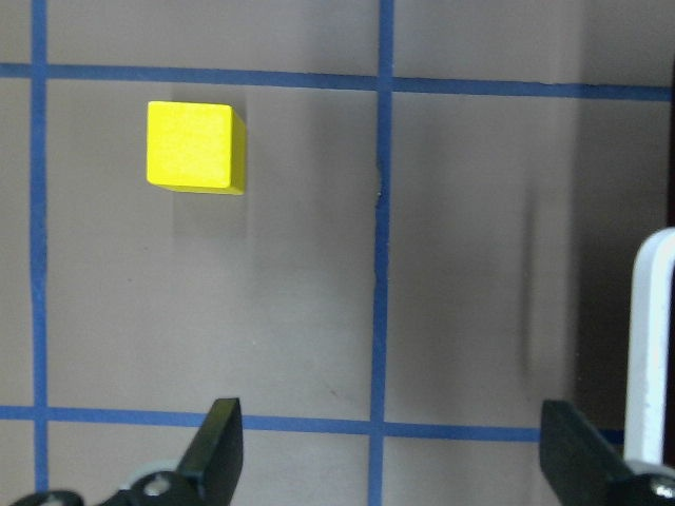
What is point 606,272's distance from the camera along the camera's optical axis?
33.9cm

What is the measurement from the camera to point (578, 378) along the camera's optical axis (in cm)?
33.9

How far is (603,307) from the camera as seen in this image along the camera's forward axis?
1.112 ft

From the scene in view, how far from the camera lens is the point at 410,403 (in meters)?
0.34

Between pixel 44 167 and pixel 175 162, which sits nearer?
pixel 175 162

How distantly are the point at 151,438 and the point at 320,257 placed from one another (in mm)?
171

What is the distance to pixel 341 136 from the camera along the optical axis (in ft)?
1.10

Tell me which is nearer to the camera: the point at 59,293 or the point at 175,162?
the point at 175,162

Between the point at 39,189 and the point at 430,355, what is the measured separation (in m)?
0.29

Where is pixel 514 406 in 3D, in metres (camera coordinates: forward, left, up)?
(0.339, -0.120, -0.105)

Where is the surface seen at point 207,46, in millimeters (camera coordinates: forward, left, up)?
(333, 91, 142)

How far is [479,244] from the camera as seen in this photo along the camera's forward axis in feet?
1.11

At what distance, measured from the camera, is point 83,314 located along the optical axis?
13.22 inches

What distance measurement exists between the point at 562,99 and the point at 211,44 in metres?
0.24

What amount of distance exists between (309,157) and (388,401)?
0.579 feet

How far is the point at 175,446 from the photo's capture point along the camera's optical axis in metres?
0.34

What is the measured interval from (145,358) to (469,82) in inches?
11.53

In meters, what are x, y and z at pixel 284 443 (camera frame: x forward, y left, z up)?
(0.339, 0.039, -0.131)

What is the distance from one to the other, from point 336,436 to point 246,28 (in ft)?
0.94

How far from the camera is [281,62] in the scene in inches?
13.13
